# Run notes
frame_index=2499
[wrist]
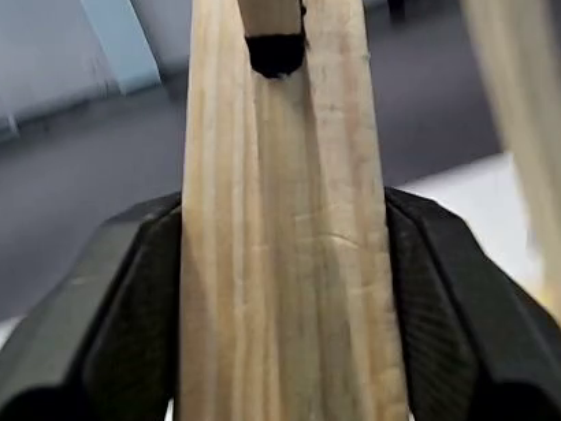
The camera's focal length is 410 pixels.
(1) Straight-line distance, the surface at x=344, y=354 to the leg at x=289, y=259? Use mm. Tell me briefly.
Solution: Looks like 20 millimeters.
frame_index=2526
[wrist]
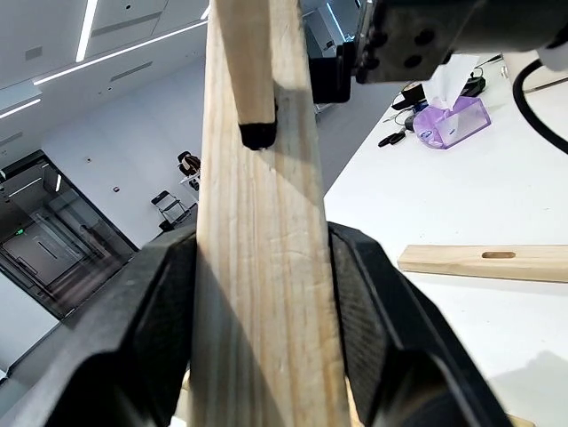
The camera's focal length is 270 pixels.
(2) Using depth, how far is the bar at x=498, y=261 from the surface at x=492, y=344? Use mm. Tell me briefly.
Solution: About 103 millimeters.
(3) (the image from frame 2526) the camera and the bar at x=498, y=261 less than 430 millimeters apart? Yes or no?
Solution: Yes.
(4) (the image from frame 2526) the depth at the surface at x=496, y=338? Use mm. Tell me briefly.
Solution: Depth: 272 millimeters.
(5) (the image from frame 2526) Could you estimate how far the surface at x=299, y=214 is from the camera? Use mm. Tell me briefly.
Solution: Depth: 82 millimeters.
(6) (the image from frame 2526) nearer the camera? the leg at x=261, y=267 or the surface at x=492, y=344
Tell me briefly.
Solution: Should be the leg at x=261, y=267.
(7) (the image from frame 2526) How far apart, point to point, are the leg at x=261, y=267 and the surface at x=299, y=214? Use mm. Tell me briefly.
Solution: 20 millimeters
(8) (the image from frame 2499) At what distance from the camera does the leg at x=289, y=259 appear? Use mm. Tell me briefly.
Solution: 80 millimeters.
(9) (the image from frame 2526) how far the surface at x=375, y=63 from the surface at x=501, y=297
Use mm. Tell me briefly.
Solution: It's about 310 millimeters.
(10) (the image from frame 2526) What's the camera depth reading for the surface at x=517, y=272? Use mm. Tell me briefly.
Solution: Looks like 302 millimeters.
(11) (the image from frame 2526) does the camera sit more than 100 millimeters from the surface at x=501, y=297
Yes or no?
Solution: Yes.
